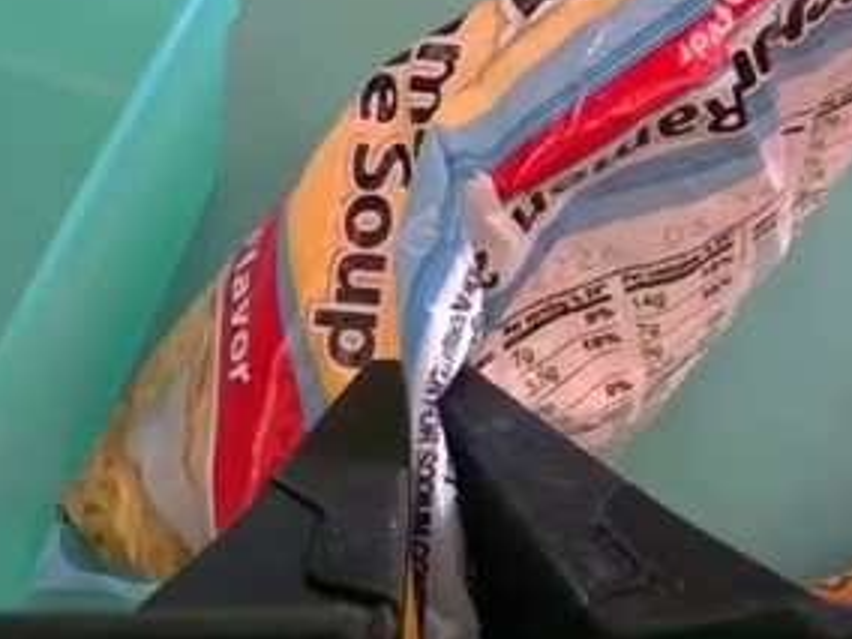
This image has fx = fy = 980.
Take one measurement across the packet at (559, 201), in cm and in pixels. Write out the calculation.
Actual size ≈ 4.9 cm
Edge pixels: (372, 76), (731, 316)
Size in the image = √((731 - 372)² + (316 - 76)²) = 432 px
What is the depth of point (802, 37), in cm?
9.8
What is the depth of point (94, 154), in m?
0.202
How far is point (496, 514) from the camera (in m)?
0.074
